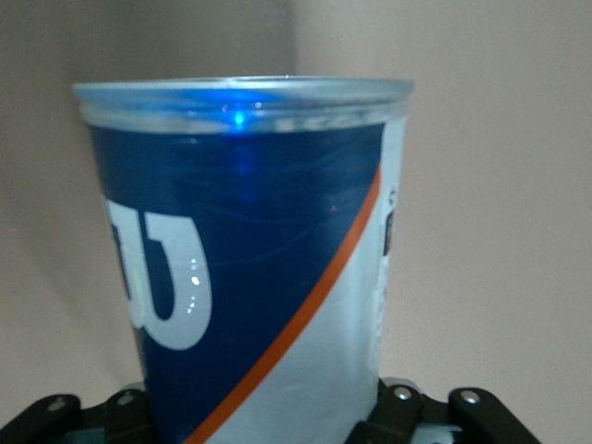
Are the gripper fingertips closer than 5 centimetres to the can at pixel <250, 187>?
No
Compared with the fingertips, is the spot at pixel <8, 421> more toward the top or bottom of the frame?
Bottom
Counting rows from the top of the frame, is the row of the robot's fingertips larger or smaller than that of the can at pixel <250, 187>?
Larger
